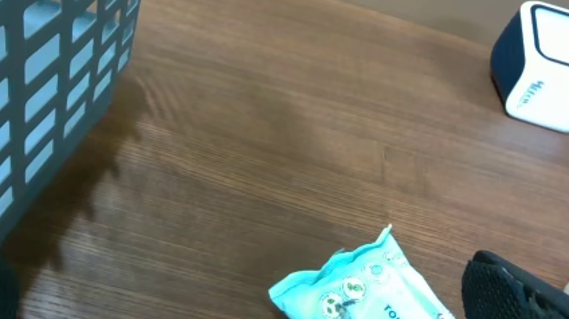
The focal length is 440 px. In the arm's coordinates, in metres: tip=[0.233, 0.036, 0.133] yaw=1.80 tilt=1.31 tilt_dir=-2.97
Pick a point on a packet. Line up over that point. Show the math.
Packet: at (363, 306)
Going straight down, the gripper lands: below the picture
Offset right in the picture ≈ 0.087 m
Offset up in the picture ≈ 0.056 m
Picture right, in the arm's axes = (cos(yaw), sin(yaw)) = (cos(1.80), sin(1.80)) = (-0.227, 0.974)
Picture up, in the arm's axes = (-sin(yaw), cos(yaw)) = (-0.974, -0.227)
Move = offset right * picture right + offset up * picture up = 0.087 * (-0.227, 0.974) + 0.056 * (-0.974, -0.227) = (-0.074, 0.072) m
New position = tip + move = (0.233, 0.036) + (-0.074, 0.072) = (0.159, 0.108) m
Distance to move = sqrt((-0.074)^2 + 0.072^2) = 0.103 m
Lined up already (within 0.02 m)? 0.103 >= 0.02, so no
